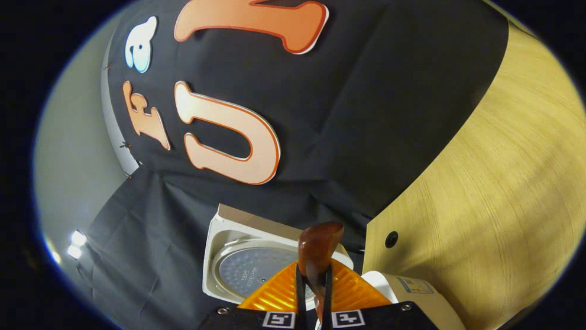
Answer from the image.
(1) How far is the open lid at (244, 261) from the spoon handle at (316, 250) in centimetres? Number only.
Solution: 15.9
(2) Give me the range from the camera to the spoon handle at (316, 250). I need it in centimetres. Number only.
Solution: 10.0
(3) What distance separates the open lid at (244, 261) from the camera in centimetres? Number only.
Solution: 21.0
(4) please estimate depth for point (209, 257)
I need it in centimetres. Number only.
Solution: 20.6
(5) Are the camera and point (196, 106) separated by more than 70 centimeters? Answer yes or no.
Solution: No
